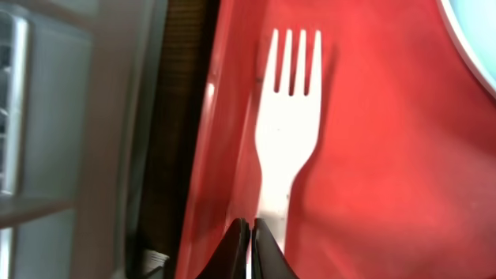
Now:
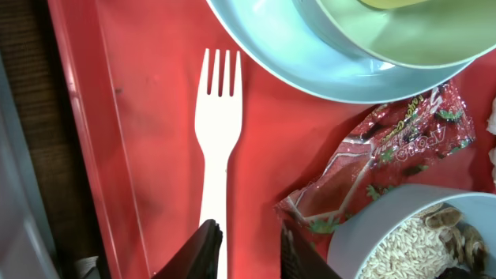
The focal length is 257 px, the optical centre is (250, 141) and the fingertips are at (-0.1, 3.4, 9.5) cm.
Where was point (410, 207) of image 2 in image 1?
out of view
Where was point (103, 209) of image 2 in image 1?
[192, 211]
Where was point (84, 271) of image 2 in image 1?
[150, 265]
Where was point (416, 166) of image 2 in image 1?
out of view
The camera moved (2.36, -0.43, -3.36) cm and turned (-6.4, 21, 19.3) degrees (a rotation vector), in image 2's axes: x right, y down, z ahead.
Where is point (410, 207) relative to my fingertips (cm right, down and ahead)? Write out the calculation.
In image 1: out of view, so can't triangulate
Depth by eye: about 12.7 cm
Right of the camera = (x - centre x) * depth / focal length = (410 - 250) * 12.7 / 257 = 7.9 cm
Down from the camera = (y - centre y) * depth / focal length = (207 - 141) * 12.7 / 257 = 3.3 cm
From the fingertips = (right, down, depth) - fingertips = (7.9, 3.3, 12.7) - (-0.1, 3.4, 9.5) = (8.0, -0.1, 3.2) cm
Would the fingertips close on that exact spot? no
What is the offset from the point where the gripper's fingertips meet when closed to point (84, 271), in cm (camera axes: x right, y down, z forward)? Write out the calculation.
In image 1: (150, 265)
Lens distortion: small
Without the rotation = (150, 265) rotated by (6.4, -21, -19.3) degrees = (85, 299)
Shift in y = 299 - 271 = 28 px
Pixels from centre = 299 - 141 = 158 px
Depth = (focal length * move down - pixels from centre * move ahead) / shift = (257 * (-0.43) - 158 * (-3.36)) / 28 = (-110.51 - (-530.88)) / 28 = 420.37 / 28 = 15.0 cm
Right of the camera: about -9.9 cm
Down from the camera: about 7.7 cm
From the fingertips = (right, down, depth) - fingertips = (-9.9, 7.7, 15.0) - (-0.1, 3.4, 9.5) = (-9.8, 4.3, 5.5) cm
Would the fingertips close on that exact spot? no
